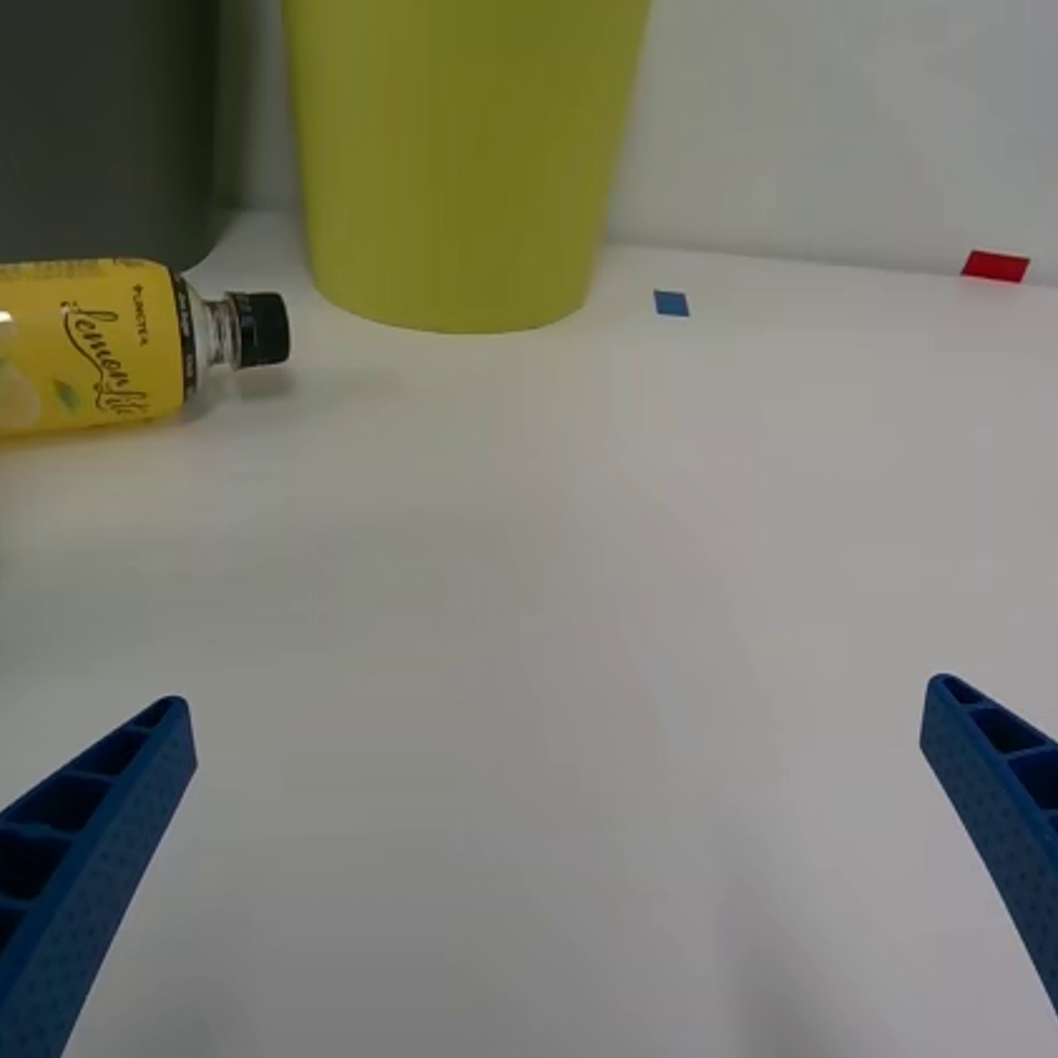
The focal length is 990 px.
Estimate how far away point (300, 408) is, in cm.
42.1
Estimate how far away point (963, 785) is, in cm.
13.4
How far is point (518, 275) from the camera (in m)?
0.50
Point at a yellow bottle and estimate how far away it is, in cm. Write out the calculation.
Location: (46, 345)
Edges: (117, 260), (126, 421)
Span in the image = √((126 − 117)² + (421 − 260)²) = 161 px
Physical span ≈ 6.1 cm
Distance from the camera = focal length × physical span ÷ span in the image = 990 × 6.1 ÷ 161 = 37.5 cm
